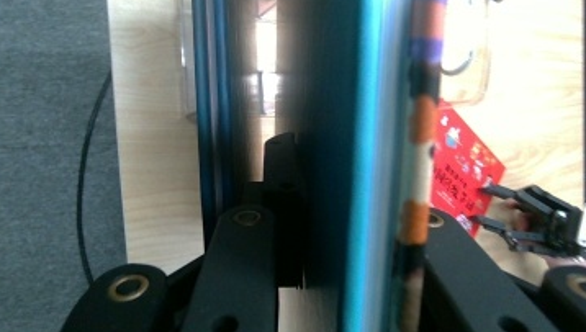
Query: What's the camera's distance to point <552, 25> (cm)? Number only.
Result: 62.3
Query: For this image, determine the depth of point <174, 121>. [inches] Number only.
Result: 13.2
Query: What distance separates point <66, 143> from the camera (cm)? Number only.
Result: 84.1
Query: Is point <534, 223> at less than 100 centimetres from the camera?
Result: yes
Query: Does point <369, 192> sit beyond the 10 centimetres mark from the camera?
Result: no
